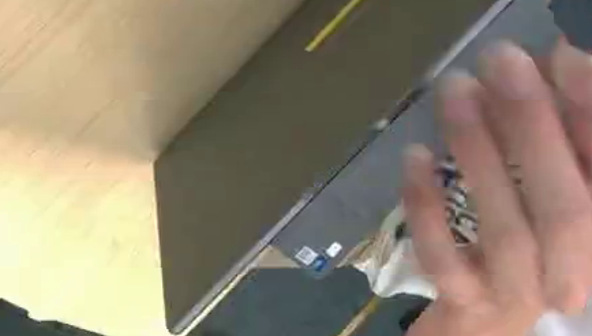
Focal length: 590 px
Work out how far the surface at [10, 101] is from the camera's viewpoint. Answer in centimeters.
Answer: About 41.7 cm
Is the surface at [62, 217] at less than 60 cm from the camera? (yes/no)
Answer: Yes
how far away is the surface at [184, 29] from the camera in this shot
Answer in centimeters.
Answer: About 45.2 cm
